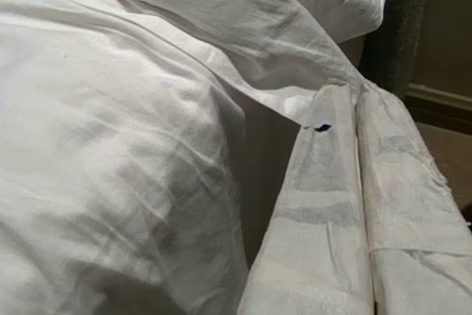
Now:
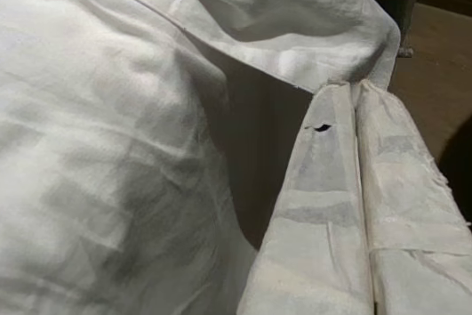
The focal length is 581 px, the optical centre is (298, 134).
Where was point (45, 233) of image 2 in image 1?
[117, 195]
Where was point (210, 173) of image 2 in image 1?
[228, 194]
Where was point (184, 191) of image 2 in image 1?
[211, 195]
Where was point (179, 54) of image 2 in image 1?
[212, 90]
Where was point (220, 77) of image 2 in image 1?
[240, 113]
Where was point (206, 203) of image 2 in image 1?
[225, 213]
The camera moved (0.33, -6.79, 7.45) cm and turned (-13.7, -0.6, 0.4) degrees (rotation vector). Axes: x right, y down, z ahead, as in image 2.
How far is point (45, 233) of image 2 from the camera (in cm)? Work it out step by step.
In image 1: (117, 195)
Lens distortion: small
With the camera's turn undone = (117, 195) rotated by (13.7, 0.6, -0.4) degrees = (123, 57)
Shift in y = 57 - 233 = -176 px
Pixels from centre = 57 - 134 = -77 px
Depth = (focal length * move down - pixels from centre * move ahead) / shift = (581 * (-6.79) - (-77) * 7.45) / (-176) = (-3944.99 - (-573.65)) / (-176) = -3371.34 / (-176) = 19.2 cm
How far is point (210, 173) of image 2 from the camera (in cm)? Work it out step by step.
In image 1: (228, 194)
Lens distortion: small
With the camera's turn undone = (228, 194) rotated by (13.7, 0.6, -0.4) degrees = (234, 55)
Shift in y = 55 - 173 = -118 px
Pixels from centre = 55 - 134 = -79 px
Depth = (focal length * move down - pixels from centre * move ahead) / shift = (581 * (-6.79) - (-79) * 7.45) / (-118) = (-3944.99 - (-588.55)) / (-118) = -3356.44 / (-118) = 28.4 cm
